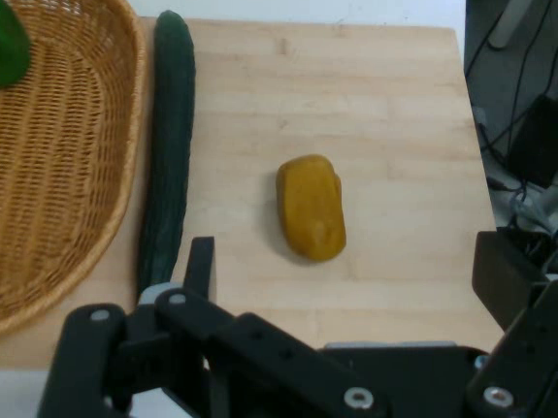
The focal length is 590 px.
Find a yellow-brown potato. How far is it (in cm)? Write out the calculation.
Location: (307, 180)
Opposite edges: (305, 156), (316, 260)
Apparent size = √((316 - 305)² + (260 - 156)²) = 105 px
Physical size ≈ 8.9 cm
Depth = focal length · physical size / apparent size = 590 · 8.9 / 105 = 50.0 cm
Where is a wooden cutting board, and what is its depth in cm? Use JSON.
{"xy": [371, 98], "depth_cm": 59.5}
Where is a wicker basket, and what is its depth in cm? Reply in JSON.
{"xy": [37, 153], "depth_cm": 53.0}
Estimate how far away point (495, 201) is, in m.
1.217
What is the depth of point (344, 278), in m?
0.502
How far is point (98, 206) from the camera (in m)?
0.504
